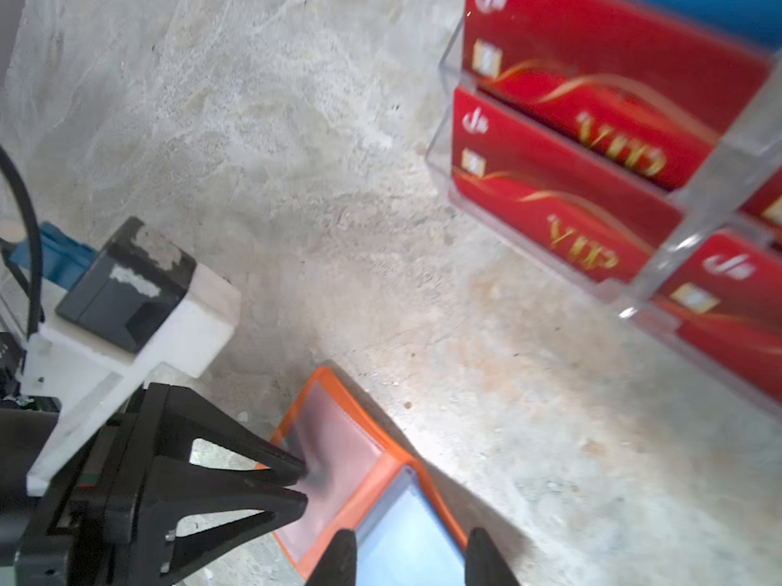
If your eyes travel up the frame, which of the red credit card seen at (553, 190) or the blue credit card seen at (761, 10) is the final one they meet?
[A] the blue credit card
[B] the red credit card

[A] the blue credit card

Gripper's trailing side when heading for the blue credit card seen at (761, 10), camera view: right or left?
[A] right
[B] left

[B] left

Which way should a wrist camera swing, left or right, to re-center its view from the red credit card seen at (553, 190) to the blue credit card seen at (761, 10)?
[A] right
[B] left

[A] right

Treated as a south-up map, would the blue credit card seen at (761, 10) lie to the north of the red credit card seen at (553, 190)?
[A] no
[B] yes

[A] no

